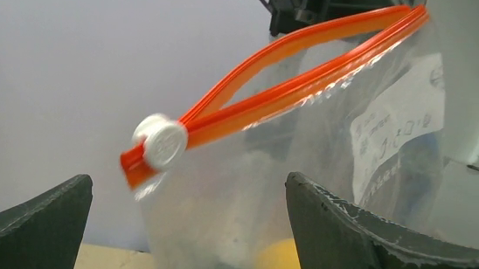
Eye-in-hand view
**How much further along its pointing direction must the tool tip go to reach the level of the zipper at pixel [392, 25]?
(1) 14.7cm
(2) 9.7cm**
(2)

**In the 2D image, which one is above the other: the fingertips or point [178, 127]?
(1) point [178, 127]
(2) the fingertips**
(1)

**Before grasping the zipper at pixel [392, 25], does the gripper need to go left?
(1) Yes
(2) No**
(2)

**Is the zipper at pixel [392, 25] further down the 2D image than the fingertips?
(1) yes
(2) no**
(2)

